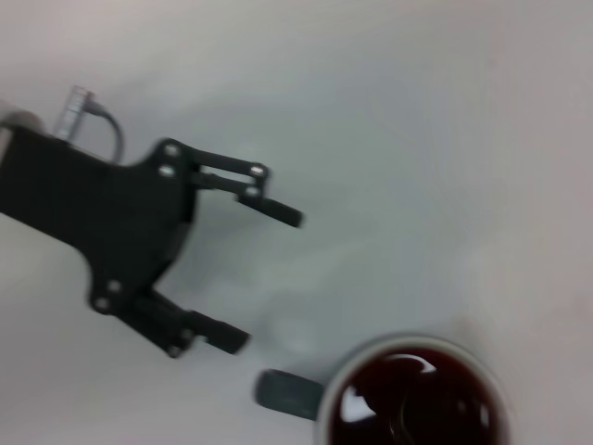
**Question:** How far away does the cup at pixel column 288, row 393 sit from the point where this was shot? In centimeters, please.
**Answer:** 31.2 centimeters

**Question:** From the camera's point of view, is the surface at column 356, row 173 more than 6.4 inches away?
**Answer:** yep

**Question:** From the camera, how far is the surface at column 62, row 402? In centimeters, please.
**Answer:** 33.8 centimeters

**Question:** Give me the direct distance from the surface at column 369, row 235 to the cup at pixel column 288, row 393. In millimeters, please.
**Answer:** 105 millimeters

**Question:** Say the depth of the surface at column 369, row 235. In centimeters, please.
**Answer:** 34.5 centimeters

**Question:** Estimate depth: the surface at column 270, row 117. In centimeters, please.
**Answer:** 37.6 centimeters

